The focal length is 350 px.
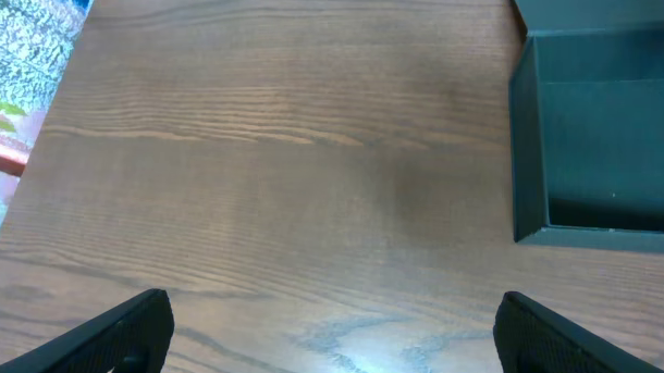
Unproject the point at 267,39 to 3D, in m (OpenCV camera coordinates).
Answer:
(-0.091, -0.207, 0.495)

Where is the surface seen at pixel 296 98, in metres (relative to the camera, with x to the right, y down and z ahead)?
(-0.045, -0.113, 0.453)

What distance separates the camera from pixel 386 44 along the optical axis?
44.7 cm

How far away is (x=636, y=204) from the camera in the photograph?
0.329 m

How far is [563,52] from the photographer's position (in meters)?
0.334

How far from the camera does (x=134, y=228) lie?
45.1cm

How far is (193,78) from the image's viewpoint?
505 mm

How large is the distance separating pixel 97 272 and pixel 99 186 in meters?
0.119

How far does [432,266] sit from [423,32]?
287mm

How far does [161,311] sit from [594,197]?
1.275 feet

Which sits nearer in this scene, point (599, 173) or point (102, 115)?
point (599, 173)

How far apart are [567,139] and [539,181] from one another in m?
0.117

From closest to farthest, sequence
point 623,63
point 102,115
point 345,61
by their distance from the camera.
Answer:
point 623,63
point 345,61
point 102,115

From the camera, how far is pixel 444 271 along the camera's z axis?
351mm

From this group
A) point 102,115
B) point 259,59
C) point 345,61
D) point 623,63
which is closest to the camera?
point 623,63

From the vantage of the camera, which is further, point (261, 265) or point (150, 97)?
point (150, 97)

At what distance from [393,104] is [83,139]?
17.93 inches

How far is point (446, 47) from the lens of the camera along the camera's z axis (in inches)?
16.77

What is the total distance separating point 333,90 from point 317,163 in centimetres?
9.9

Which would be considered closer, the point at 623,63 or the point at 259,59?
the point at 623,63

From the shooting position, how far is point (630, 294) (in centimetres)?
31.0

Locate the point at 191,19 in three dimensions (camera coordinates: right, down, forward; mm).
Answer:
(-219, -261, 544)

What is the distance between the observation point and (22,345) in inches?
17.25
